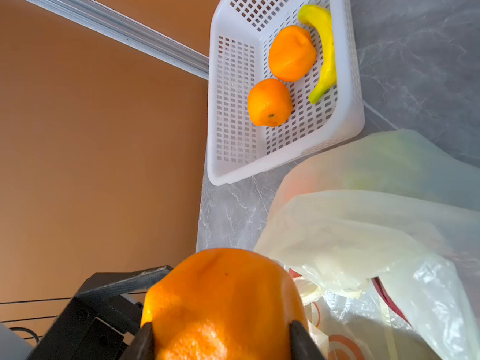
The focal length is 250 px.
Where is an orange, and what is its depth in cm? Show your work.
Location: (221, 309)
Edges: (153, 334), (289, 334)
Size in the image = 289 - 153 = 136 px
Actual size ~ 4.8 cm
Distance = focal length * actual size / size in the image = 250 * 4.8 / 136 = 8.8 cm
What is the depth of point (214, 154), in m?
0.432
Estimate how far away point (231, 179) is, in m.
0.379
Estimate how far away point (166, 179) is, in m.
0.692
